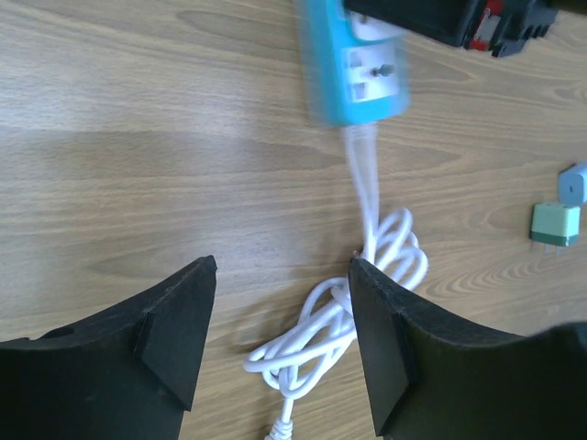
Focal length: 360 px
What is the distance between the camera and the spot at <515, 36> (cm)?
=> About 15.9 cm from the camera.
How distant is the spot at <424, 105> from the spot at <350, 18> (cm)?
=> 12.3 cm
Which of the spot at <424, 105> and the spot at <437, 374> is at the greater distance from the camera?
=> The more distant is the spot at <424, 105>.
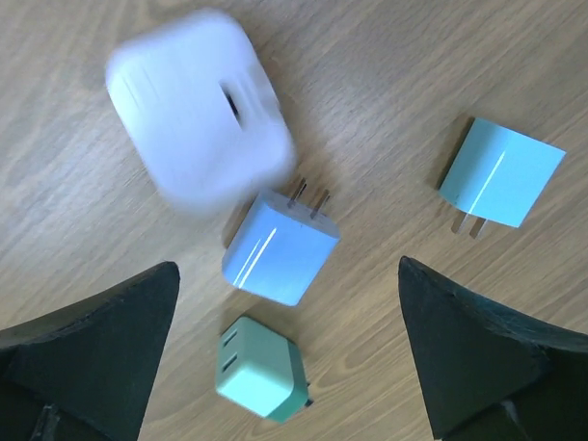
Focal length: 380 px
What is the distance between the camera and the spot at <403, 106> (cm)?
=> About 18.3 cm from the camera.
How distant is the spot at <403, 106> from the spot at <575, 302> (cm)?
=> 20.4 cm
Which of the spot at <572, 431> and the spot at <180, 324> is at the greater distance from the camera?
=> The more distant is the spot at <180, 324>.
